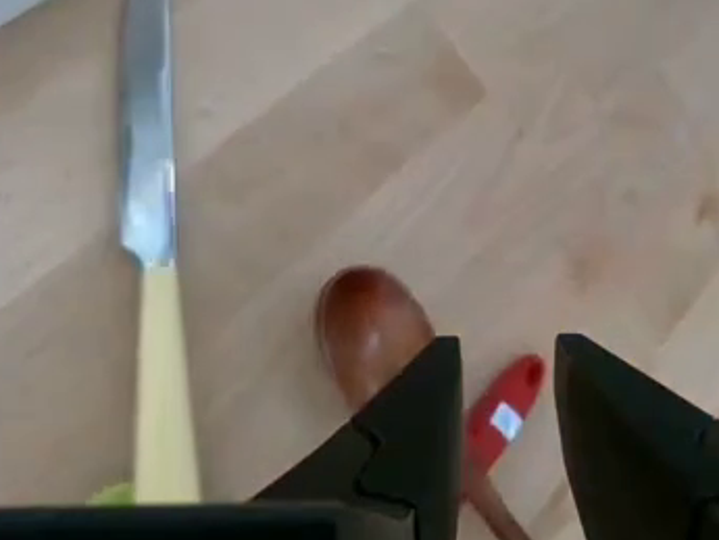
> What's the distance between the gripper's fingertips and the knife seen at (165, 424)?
about 130 mm
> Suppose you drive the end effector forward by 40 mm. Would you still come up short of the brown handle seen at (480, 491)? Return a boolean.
true
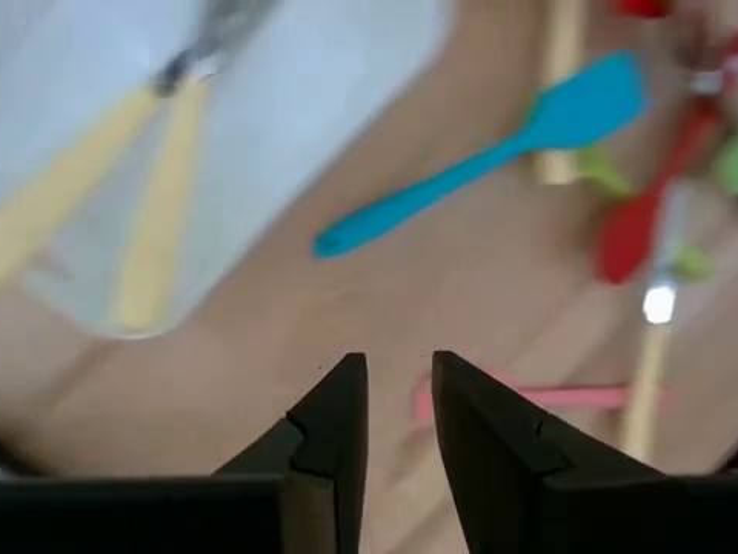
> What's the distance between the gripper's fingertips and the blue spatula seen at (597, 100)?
about 240 mm
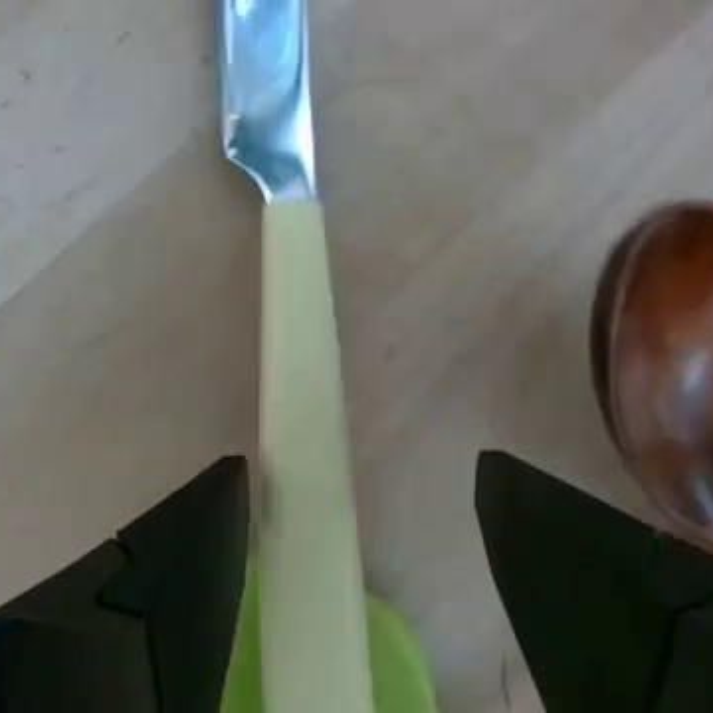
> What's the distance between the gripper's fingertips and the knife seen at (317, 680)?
about 33 mm
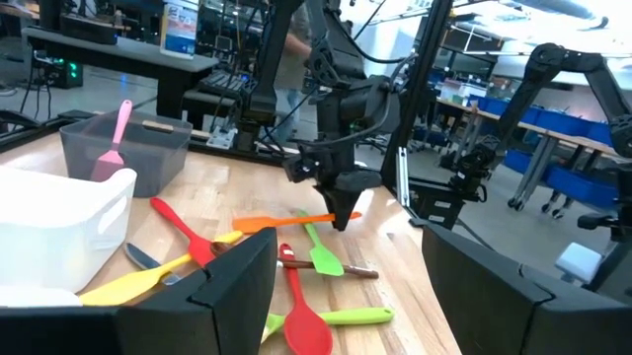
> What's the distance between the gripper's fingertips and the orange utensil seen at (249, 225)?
about 379 mm
